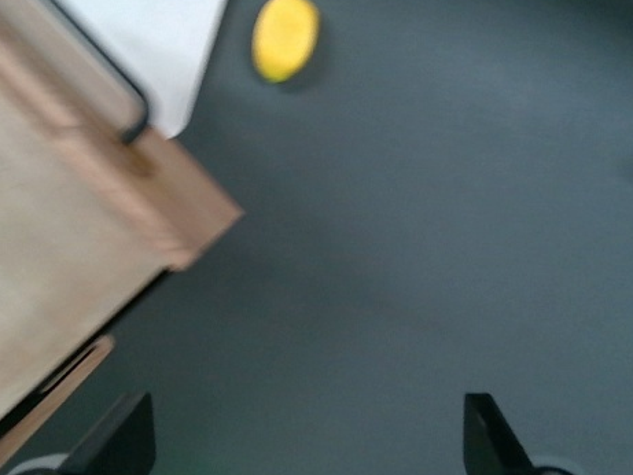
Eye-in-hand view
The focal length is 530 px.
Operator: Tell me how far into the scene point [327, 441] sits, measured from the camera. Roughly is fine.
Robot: approximately 26 inches
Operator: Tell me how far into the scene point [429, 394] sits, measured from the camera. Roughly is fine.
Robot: approximately 25 inches
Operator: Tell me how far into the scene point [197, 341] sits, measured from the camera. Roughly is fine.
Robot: approximately 25 inches
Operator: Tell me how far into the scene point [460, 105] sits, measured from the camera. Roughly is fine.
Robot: approximately 21 inches
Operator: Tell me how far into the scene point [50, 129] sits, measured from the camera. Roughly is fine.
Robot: approximately 11 inches
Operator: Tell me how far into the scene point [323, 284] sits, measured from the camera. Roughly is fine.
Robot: approximately 24 inches
